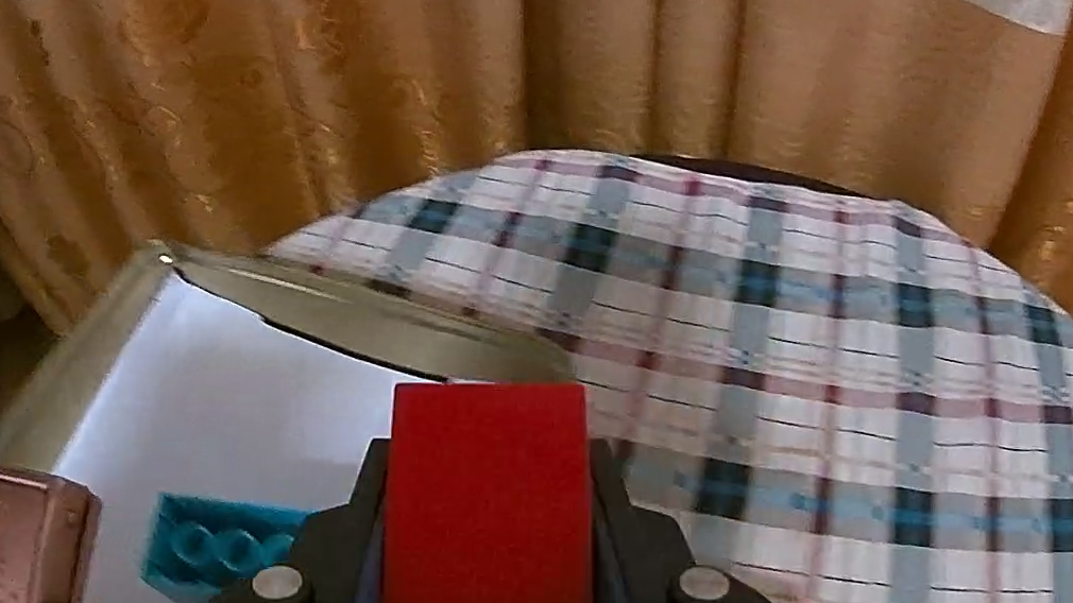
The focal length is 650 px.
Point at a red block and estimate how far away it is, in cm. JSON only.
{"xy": [490, 495], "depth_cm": 9.4}
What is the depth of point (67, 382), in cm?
23.2
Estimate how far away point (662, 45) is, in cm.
35.7
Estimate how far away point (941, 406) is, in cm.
23.1
